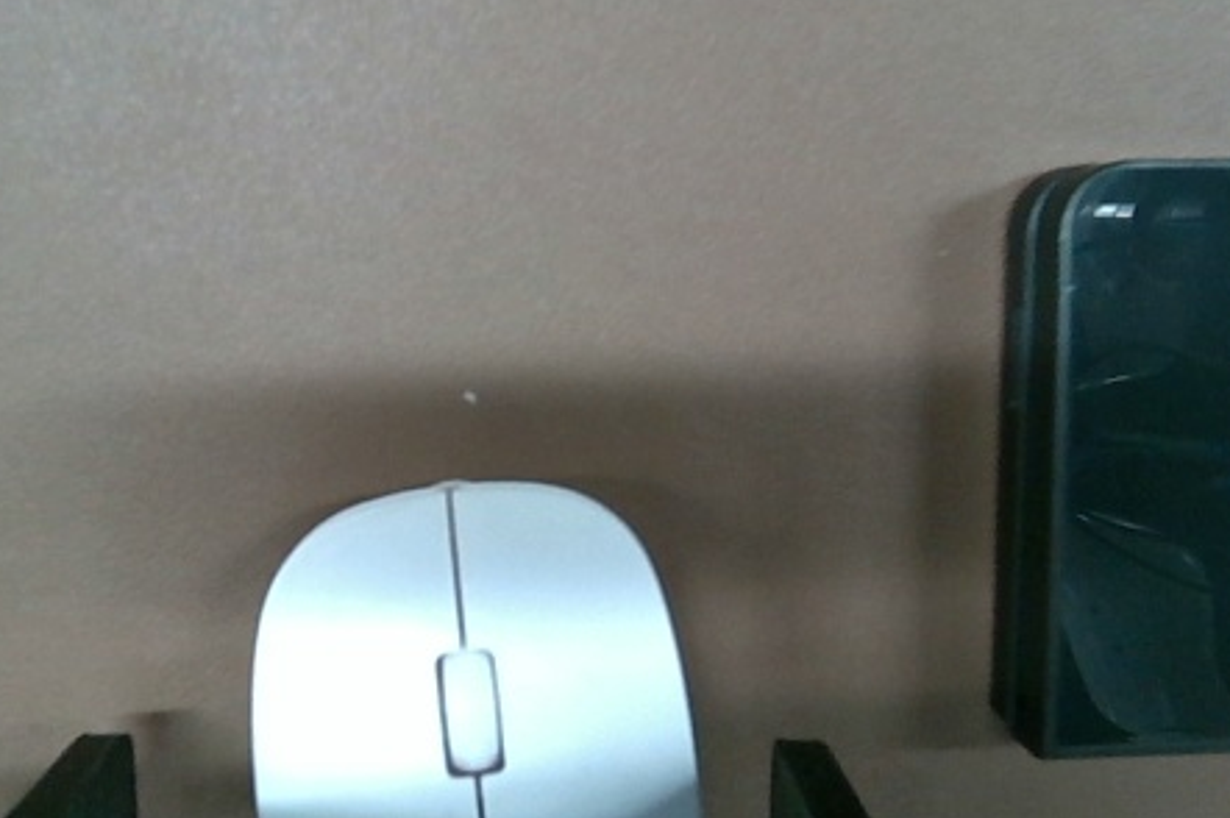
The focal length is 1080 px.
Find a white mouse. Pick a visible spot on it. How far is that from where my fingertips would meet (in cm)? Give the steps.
Where the fingertips would meet: at (455, 764), depth: about 16.4 cm
White mouse: at (480, 788), depth: about 13.8 cm
Forward = object depth - fingertip depth = 13.8 - 16.4 = -2.6 cm
Right of the fingertips: about 0.5 cm
Down from the fingertips: about -0.7 cm
Total distance = sqrt(forward^2 + right^2 + down^2) = sqrt((-2.6)^2 + 0.5^2 + (-0.7)^2) = 2.7 cm
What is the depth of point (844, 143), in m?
0.15
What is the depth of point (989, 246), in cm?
15.5
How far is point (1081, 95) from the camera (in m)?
0.15
